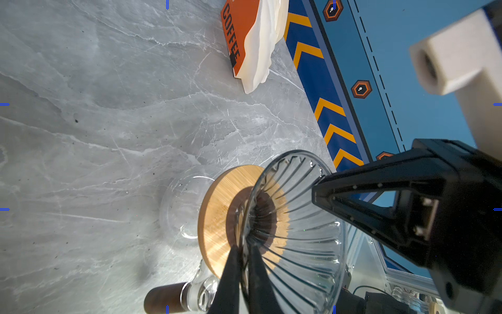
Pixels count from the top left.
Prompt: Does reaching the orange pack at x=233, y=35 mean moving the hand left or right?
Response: left

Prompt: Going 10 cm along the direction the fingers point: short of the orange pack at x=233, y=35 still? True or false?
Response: true

